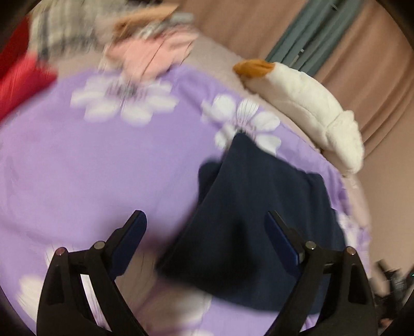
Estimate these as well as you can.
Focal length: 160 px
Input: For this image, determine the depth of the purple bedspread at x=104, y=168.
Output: The camera is 186 mm from the purple bedspread at x=104, y=168.
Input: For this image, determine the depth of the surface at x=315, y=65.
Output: The camera is 720 mm from the surface at x=315, y=65.
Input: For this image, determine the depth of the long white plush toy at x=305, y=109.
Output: The camera is 388 mm from the long white plush toy at x=305, y=109.
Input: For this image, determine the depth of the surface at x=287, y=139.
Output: The camera is 377 mm from the surface at x=287, y=139.
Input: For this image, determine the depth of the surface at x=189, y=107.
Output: The camera is 353 mm from the surface at x=189, y=107.
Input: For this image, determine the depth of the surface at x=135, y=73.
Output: The camera is 304 mm from the surface at x=135, y=73.
